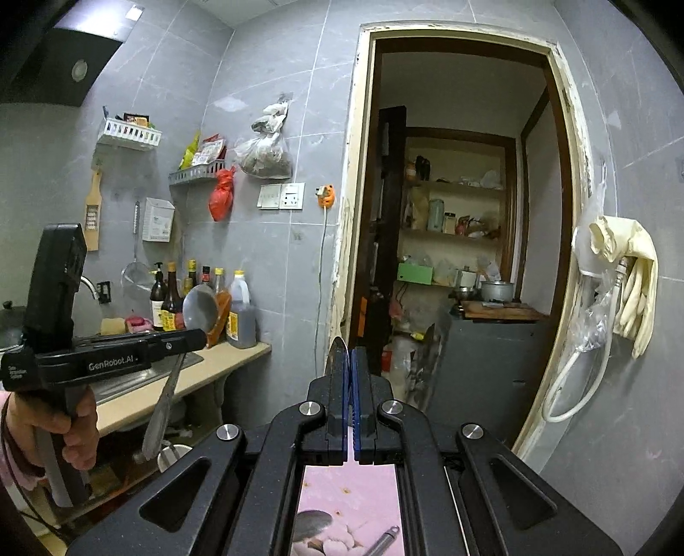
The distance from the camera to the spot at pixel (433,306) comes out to 1.9 m.
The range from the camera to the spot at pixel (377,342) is 1.6 m.
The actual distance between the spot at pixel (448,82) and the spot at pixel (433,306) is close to 1.8 m.
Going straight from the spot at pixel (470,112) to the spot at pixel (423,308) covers 1.6 m.
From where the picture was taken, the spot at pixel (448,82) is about 1.4 m away.
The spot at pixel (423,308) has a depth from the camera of 2.0 m.
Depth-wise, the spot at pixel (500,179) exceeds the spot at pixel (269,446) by 1.5 m.
